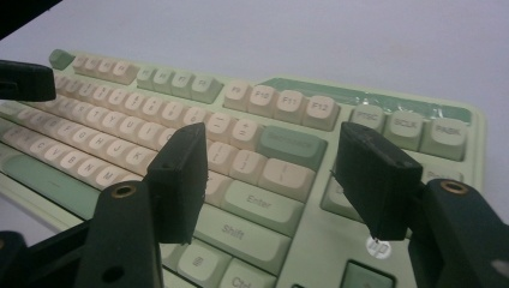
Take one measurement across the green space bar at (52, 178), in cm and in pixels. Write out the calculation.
Actual size ~ 1.8 cm
Endpoints: (44, 196), (57, 169)
Size in pixels = sqrt((57 - 44)**2 + (196 - 169)**2) = 30 px
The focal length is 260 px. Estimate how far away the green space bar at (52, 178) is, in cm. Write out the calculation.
Distance from the camera = focal length * actual size / size in pixels = 260 * 1.8 / 30 = 15.6 cm
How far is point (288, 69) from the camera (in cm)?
23.9
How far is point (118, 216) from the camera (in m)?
0.060
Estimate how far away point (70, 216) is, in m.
0.158
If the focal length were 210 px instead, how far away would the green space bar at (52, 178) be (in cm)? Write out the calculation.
Distance from the camera = focal length * actual size / size in pixels = 210 * 1.8 / 30 = 12.6 cm
